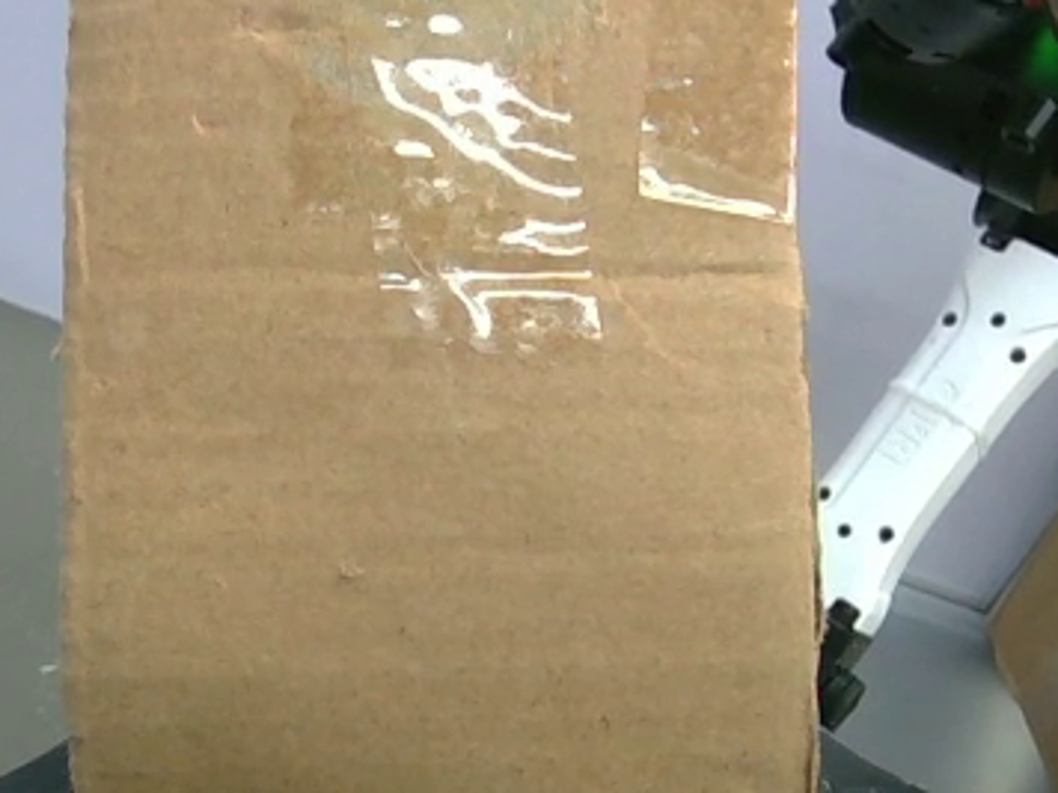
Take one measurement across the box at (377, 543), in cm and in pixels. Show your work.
Physical span ≈ 6.2 cm
Endpoints: (69, 543), (812, 543)
Span in pixels = 812 - 69 = 743 px
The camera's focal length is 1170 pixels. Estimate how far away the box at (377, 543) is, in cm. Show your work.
Depth = focal length × physical span / span in pixels = 1170 × 6.2 / 743 = 9.8 cm
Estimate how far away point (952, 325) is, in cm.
55.0
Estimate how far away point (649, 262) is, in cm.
9.6
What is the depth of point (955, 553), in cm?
87.7
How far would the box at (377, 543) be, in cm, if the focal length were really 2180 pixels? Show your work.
Depth = focal length × physical span / span in pixels = 2180 × 6.2 / 743 = 18.2 cm
